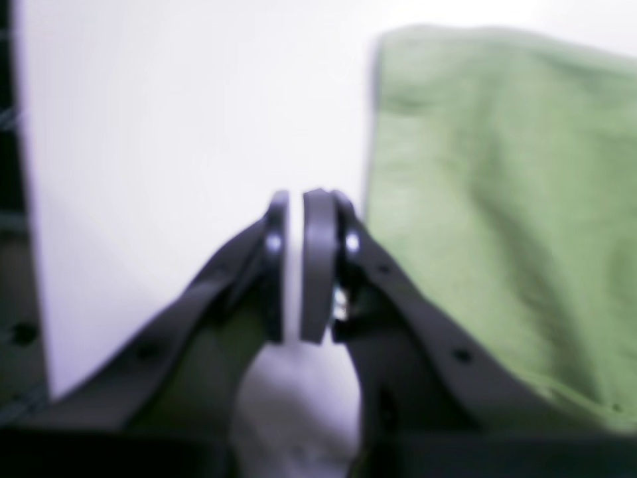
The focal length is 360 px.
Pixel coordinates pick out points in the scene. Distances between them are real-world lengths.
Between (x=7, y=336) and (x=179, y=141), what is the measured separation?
136.3 cm

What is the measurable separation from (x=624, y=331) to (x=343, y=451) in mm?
140

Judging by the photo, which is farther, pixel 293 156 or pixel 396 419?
pixel 293 156

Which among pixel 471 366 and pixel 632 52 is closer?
pixel 471 366

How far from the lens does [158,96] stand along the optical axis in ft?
0.535

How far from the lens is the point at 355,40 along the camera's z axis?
145mm

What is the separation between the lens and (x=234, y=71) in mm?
155

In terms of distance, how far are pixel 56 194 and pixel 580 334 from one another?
259 mm

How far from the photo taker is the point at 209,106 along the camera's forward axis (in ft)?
0.525

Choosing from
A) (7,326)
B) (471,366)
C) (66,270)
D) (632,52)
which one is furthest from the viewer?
(7,326)

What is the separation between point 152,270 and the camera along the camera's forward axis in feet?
0.600

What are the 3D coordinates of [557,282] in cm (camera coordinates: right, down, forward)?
(9.9, 1.8, 15.2)

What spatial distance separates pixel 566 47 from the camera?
13.5cm

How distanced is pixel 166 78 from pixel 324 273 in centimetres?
12.5

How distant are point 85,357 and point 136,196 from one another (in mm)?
106

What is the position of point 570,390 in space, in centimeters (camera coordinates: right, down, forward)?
(11.1, 6.7, 16.1)

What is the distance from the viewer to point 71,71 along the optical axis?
0.549ft

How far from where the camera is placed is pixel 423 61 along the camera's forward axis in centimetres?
14.3

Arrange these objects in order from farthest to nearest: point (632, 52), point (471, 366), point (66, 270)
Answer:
point (66, 270) > point (632, 52) > point (471, 366)

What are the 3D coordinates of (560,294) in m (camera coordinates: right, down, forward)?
(0.100, 0.023, 0.153)

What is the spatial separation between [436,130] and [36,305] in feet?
4.262

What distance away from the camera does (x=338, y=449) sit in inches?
7.41

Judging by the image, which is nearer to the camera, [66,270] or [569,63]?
[569,63]
